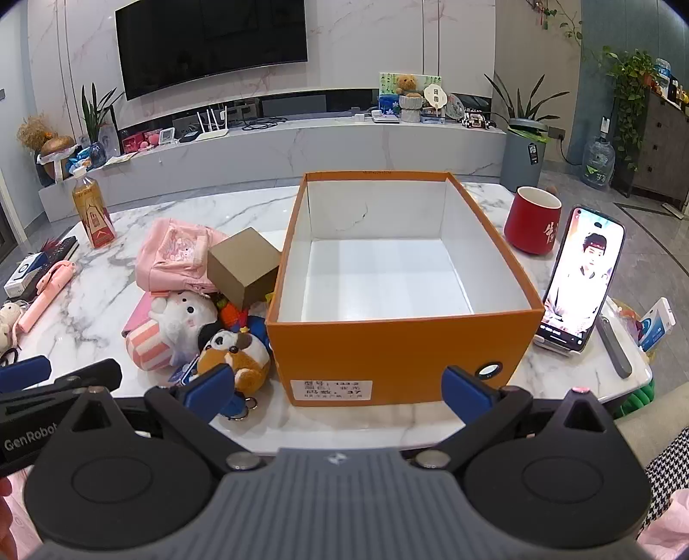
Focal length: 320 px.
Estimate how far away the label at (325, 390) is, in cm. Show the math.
True span ≈ 7.0 cm
Opposite edges: (292, 390), (371, 390)
Apparent span = 371 - 292 = 79 px
Distance from the camera = focal length * true span / apparent span = 320 * 7.0 / 79 = 28.4 cm
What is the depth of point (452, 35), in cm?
143.1
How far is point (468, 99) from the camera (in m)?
1.72
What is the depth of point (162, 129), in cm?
187.9
